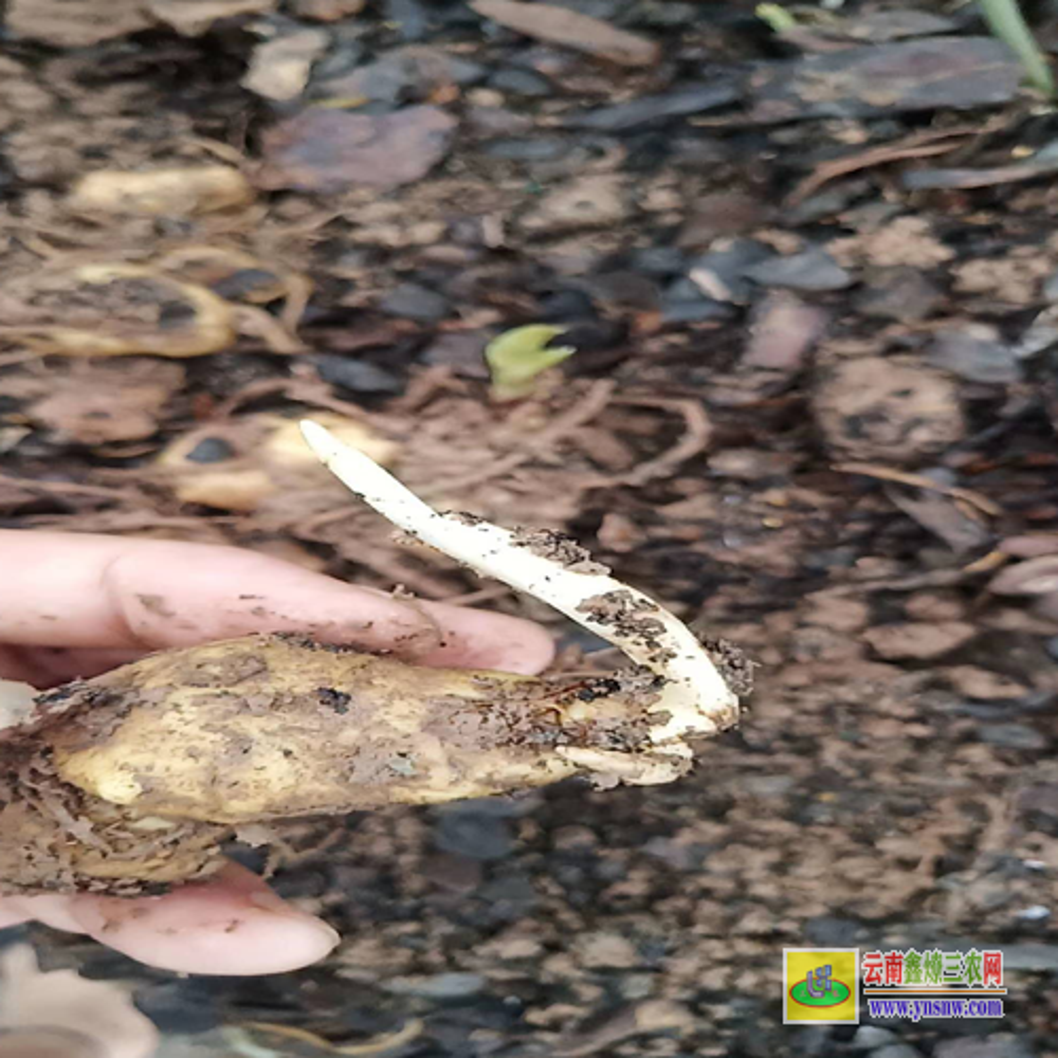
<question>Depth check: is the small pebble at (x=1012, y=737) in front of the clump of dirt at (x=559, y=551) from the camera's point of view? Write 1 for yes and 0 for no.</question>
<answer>0</answer>
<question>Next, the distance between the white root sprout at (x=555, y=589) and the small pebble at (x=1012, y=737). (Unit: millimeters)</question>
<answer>Around 81 millimeters.</answer>
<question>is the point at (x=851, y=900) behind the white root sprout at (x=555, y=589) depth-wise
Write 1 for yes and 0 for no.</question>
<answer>1</answer>
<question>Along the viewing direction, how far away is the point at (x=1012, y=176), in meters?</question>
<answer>0.216 meters.</answer>
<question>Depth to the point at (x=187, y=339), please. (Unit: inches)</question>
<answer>It's about 8.9 inches away.</answer>
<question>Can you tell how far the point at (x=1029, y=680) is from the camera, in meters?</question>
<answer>The point at (x=1029, y=680) sits about 0.233 meters away.</answer>
